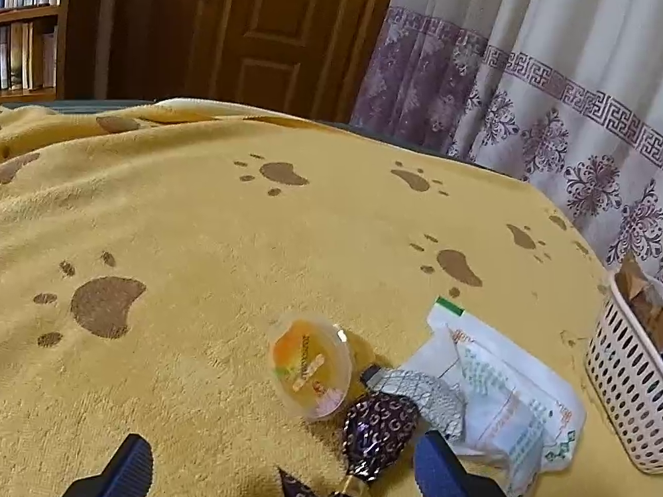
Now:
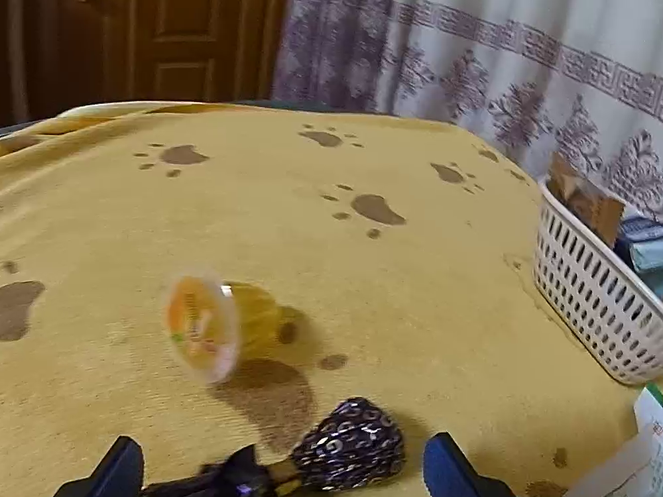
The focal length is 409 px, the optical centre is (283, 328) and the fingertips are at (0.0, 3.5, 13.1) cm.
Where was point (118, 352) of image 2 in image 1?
[219, 371]
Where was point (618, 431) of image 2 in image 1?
out of view
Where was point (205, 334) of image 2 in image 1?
[314, 375]
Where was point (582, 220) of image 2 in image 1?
[640, 321]
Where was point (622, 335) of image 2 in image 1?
[651, 430]
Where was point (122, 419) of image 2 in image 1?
[221, 437]
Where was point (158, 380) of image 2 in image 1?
[257, 406]
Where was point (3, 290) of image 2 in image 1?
[100, 282]
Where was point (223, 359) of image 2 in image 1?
[328, 401]
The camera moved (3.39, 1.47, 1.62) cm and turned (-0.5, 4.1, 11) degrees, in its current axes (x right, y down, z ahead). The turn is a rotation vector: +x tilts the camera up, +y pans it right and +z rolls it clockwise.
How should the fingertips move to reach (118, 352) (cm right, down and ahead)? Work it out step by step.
Match in image 1: (219, 371)
Lens distortion: too large to triangulate
Depth ≈ 17.1 cm
Right of the camera ≈ -7.3 cm
Down from the camera ≈ 1.1 cm
Offset = (right, down, depth) - fingertips = (-7.3, 1.1, 17.1) - (0.0, 3.5, 13.1) = (-7.3, -2.4, 4.0) cm
Between the fingers? no
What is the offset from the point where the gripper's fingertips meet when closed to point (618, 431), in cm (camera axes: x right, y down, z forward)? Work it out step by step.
Match in image 1: out of view, so can't triangulate
Depth ≈ 17.2 cm
Right of the camera ≈ 19.5 cm
Down from the camera ≈ 6.0 cm
Offset = (right, down, depth) - fingertips = (19.5, 6.0, 17.2) - (0.0, 3.5, 13.1) = (19.5, 2.5, 4.1) cm
Between the fingers? no
